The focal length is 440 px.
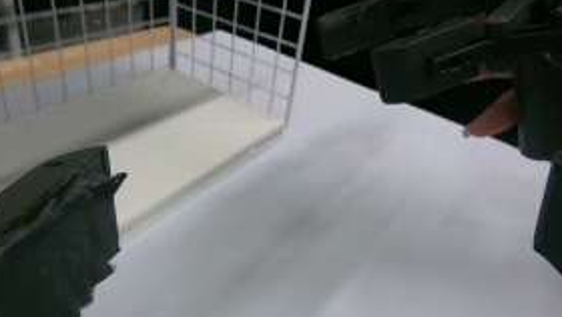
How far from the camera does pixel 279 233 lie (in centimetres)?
31.5

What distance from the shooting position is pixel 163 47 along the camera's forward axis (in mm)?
565

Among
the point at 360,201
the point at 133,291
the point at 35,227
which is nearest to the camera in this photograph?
the point at 35,227

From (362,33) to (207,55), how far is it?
0.35 metres

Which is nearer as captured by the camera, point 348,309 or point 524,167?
point 348,309

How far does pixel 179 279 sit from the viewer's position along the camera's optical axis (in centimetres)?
26.8

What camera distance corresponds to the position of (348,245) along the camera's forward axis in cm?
31.6

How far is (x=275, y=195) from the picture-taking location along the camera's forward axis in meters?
0.35

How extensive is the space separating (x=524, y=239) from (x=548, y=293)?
0.182ft

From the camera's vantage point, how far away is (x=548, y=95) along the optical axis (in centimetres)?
24.0

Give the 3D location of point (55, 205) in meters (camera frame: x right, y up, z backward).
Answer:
(-0.036, -0.008, -0.071)

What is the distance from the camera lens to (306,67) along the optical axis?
1.911 ft

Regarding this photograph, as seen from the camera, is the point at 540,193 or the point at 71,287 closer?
the point at 71,287

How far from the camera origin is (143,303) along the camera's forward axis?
250 millimetres

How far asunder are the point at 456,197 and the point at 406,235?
84 mm

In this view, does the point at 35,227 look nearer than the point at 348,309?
Yes

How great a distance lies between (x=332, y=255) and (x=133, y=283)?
13.2cm

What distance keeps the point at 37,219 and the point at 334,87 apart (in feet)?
1.64

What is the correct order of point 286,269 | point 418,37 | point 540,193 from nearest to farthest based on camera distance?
point 418,37, point 286,269, point 540,193

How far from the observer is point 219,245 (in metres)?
0.30

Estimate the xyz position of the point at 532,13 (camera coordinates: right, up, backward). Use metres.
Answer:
(0.105, 0.061, -0.178)

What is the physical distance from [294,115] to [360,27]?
0.23 metres

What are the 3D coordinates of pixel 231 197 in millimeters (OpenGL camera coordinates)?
(-38, -30, -340)
